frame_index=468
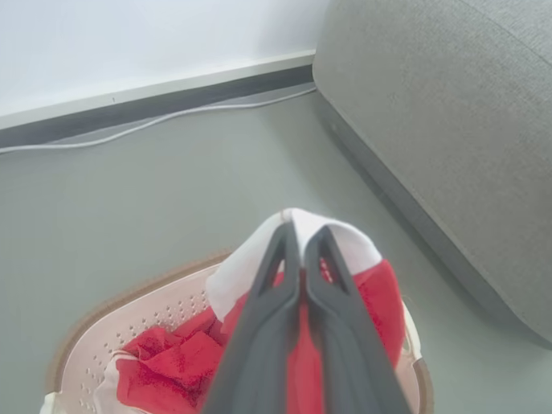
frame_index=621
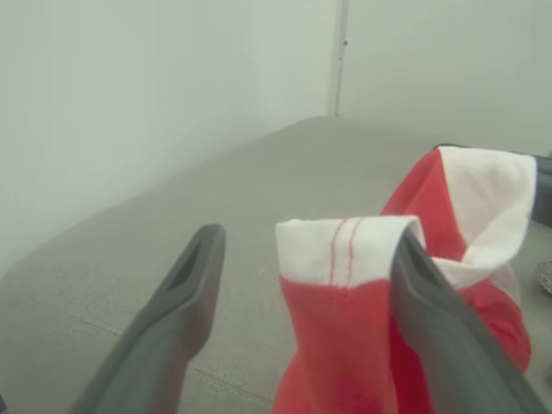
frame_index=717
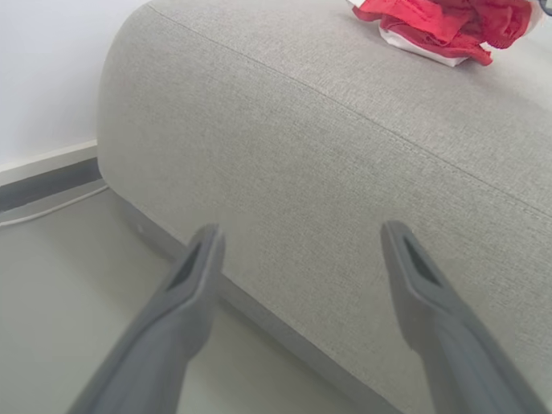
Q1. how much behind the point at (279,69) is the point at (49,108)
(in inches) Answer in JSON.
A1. {"answer_in": 9.3}

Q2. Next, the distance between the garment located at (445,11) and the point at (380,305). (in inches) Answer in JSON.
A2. {"answer_in": 10.9}

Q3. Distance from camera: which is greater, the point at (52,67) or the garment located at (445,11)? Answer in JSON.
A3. {"answer": "point at (52,67)"}

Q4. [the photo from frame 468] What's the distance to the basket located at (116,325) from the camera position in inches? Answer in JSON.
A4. {"answer_in": 14.7}

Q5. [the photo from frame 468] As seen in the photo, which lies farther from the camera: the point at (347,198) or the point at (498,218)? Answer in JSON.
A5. {"answer": "point at (347,198)"}

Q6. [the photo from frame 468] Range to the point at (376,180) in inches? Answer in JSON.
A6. {"answer_in": 24.9}

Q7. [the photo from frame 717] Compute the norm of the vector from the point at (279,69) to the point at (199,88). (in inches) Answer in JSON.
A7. {"answer_in": 3.0}

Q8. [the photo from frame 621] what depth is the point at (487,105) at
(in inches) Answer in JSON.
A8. {"answer_in": 47.6}

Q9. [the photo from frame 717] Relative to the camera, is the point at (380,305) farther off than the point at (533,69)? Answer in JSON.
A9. {"answer": false}

